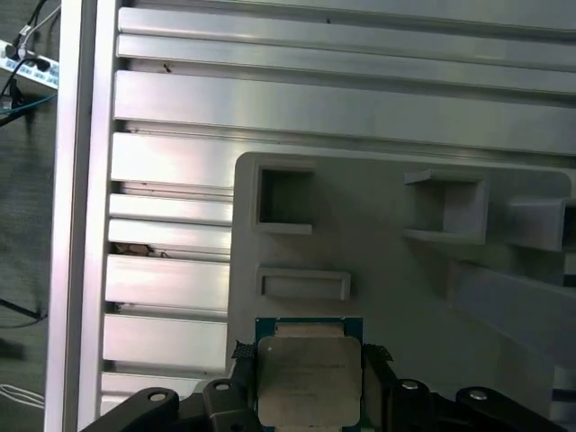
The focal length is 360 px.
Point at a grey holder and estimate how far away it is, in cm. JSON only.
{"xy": [451, 204], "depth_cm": 21.7}
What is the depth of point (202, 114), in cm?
22.8
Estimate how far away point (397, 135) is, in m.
0.230
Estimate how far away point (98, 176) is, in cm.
22.9
